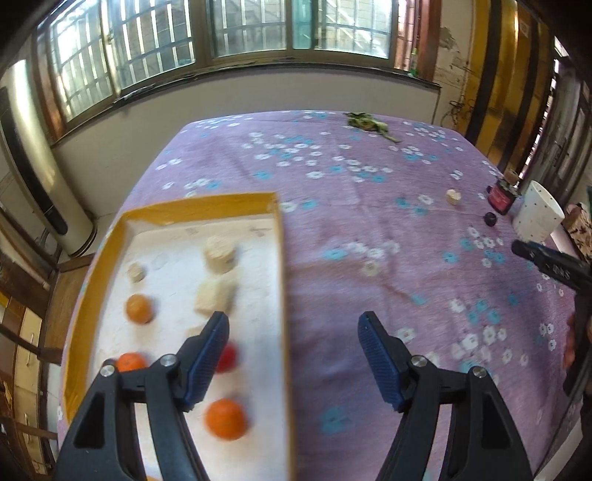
The scene depth at the red fruit at [228, 357] is 6.6 inches.
Between pixel [260, 95] and the yellow-rimmed tray at [174, 205], the lens is nearest to the yellow-rimmed tray at [174, 205].
The range from the camera to pixel [343, 219] is 11.3 inches.
